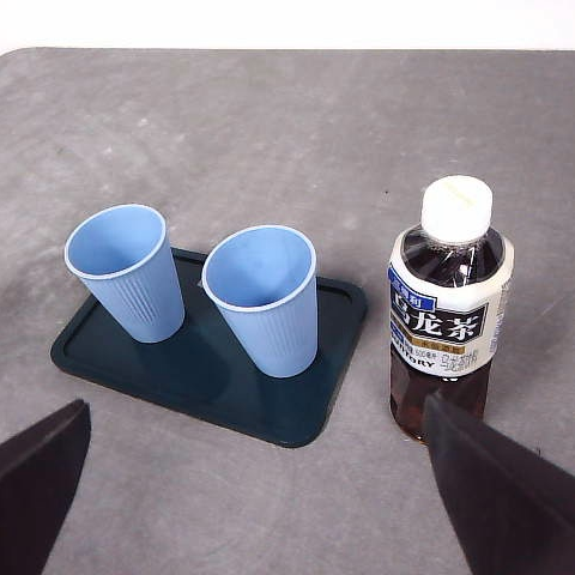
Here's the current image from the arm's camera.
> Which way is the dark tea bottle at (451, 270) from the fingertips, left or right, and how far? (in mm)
right: 94 mm
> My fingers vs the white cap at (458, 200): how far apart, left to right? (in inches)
right: 3.6 in
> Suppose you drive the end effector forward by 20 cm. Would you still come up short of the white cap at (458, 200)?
no
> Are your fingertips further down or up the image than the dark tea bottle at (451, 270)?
down
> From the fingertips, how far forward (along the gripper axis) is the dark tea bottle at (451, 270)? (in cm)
14.3 cm
